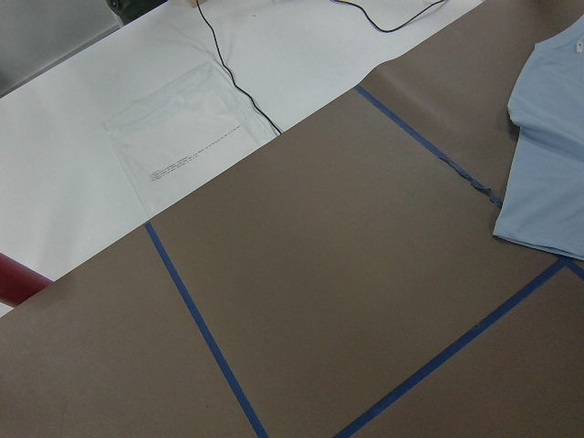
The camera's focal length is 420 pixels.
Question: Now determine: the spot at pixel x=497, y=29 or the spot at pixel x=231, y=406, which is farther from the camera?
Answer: spot at pixel x=497, y=29

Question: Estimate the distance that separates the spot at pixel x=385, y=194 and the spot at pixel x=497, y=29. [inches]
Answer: 14.5

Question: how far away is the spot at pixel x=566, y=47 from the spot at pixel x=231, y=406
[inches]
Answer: 28.0

